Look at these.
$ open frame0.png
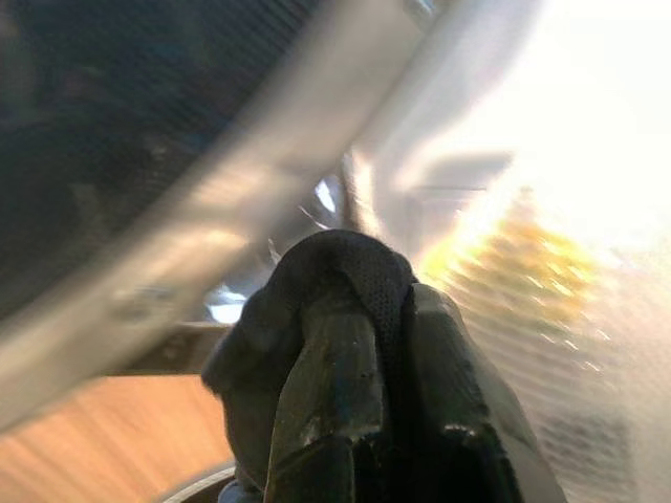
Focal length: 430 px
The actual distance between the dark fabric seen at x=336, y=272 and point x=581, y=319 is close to 12.7 cm.
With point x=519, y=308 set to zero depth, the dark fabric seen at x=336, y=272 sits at -8.2 cm.
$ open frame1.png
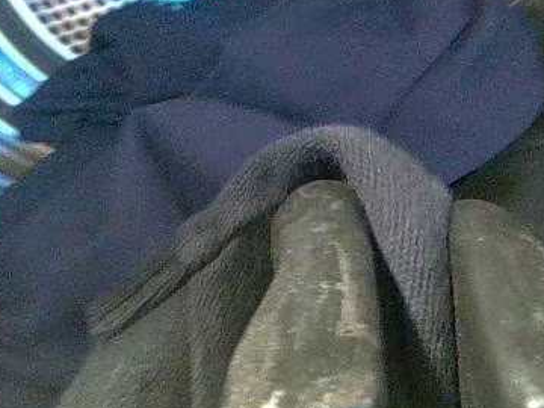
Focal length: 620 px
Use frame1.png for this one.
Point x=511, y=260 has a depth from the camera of 6.6 cm.
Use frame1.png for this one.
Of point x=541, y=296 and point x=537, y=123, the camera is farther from point x=537, y=123.
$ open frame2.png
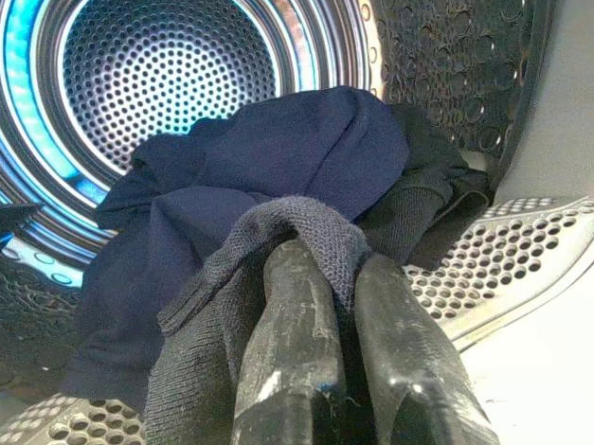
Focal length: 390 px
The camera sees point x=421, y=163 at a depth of 24.8 cm.
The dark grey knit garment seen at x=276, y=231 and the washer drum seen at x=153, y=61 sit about 58.8 cm from each other.
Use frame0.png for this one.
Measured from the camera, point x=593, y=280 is 15.9 cm away.
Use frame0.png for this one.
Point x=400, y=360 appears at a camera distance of 7.3 cm.
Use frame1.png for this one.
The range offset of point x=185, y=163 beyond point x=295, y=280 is 8.8 cm.
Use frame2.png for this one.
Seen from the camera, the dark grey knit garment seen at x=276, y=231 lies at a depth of 9.3 cm.
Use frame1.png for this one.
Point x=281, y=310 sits 6.3 cm from the camera.
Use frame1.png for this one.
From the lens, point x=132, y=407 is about 9.8 cm away.
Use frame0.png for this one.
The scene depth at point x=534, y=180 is 15.8 cm.
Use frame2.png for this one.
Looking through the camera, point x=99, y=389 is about 15.7 cm away.
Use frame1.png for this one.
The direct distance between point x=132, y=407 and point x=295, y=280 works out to 4.4 cm.
